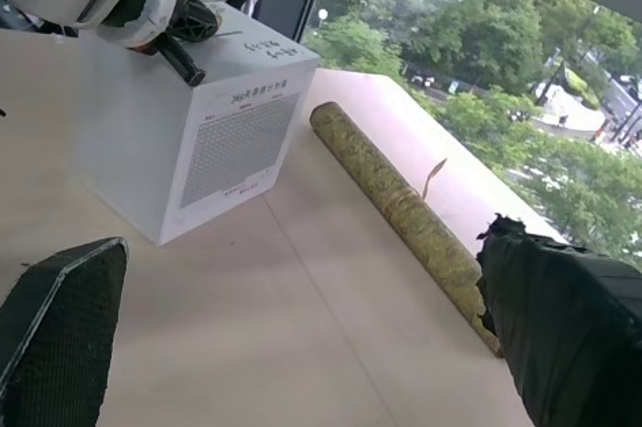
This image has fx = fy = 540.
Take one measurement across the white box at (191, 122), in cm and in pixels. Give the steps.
Actual span ≈ 19.4 cm
Edges: (79, 150), (303, 96)
Span in pixels = √((303 − 79)² + (150 − 96)²) = 230 px
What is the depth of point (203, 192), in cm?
43.1
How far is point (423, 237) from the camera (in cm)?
50.4
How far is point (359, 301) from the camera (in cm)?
44.0
